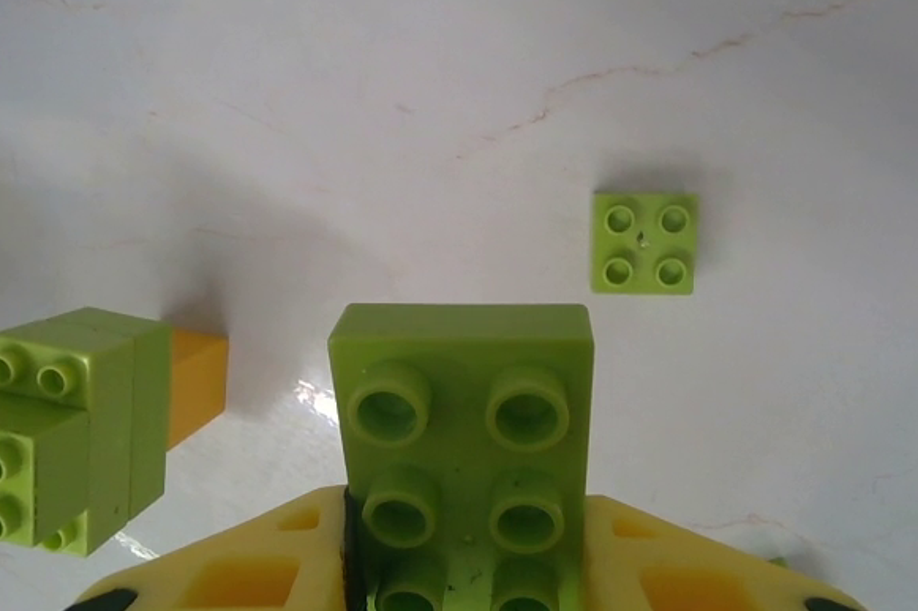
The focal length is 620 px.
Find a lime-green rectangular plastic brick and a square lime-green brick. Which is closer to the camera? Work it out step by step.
Lime-green rectangular plastic brick: pixel (465, 400), depth ~ 7.8 cm
Square lime-green brick: pixel (643, 231), depth ~ 19.2 cm
Compare the depths: 7.8 < 19.2
Closer to the camera: lime-green rectangular plastic brick
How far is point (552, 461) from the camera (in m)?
0.080
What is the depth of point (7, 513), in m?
0.155
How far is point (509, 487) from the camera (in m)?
0.079
